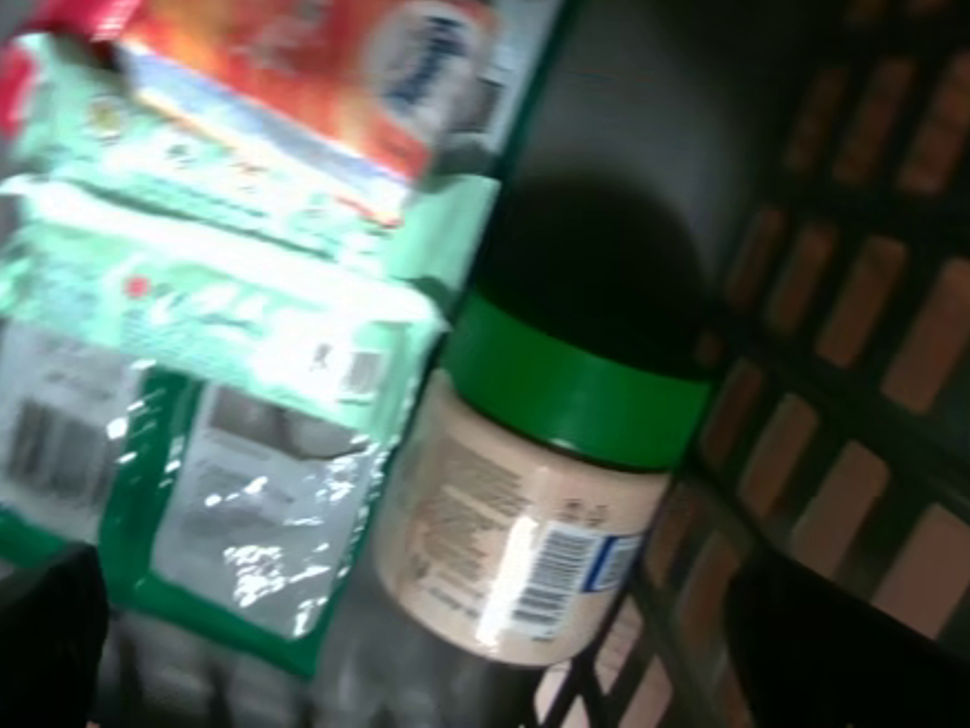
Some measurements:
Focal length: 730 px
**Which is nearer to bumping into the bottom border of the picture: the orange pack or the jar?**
The jar

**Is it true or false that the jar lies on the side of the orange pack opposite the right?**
False

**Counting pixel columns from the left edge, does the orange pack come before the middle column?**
Yes

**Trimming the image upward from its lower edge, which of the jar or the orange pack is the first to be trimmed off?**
The jar

